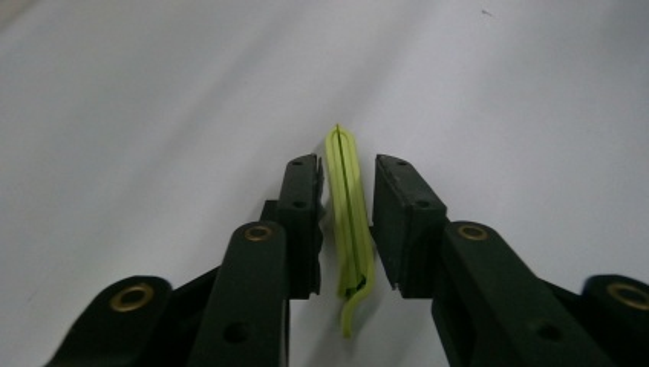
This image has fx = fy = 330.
**Question:** distance from camera to the spot at pixel (x=285, y=107)?
**Answer:** 13.1 cm

**Question:** Camera distance of the spot at pixel (x=193, y=222)?
**Answer:** 11.7 cm

**Question:** Please tell me the depth of the spot at pixel (x=179, y=19) as seen from the camera.
**Answer:** 14.5 cm

